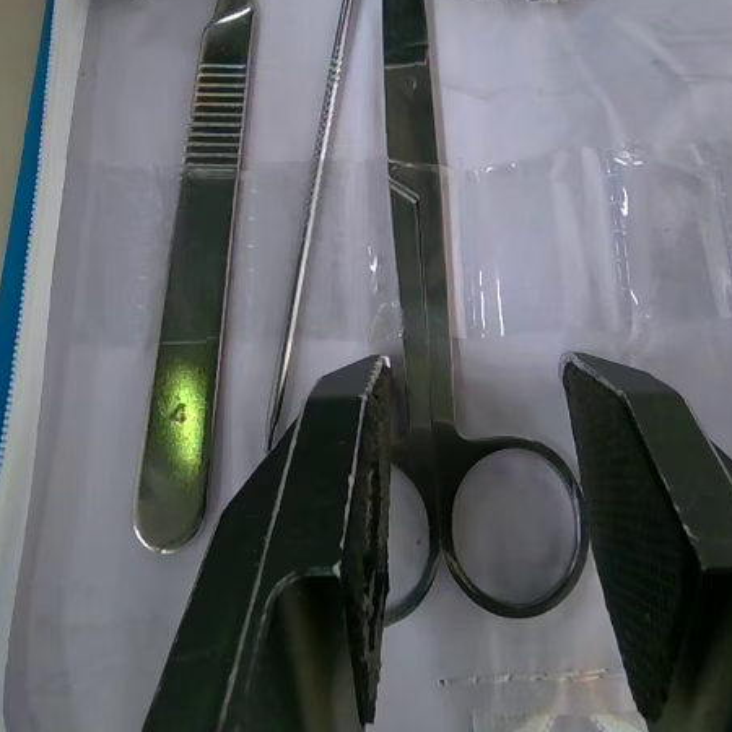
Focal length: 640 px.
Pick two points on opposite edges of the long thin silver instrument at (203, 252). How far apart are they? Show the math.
Actual span ≈ 1.1 cm
Edge pixels: (171, 248), (228, 255)
Apparent span = √((228 − 171)² + (255 − 248)²) = 57 px
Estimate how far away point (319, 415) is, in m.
0.075
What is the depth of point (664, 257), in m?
0.122
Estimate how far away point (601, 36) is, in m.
0.129
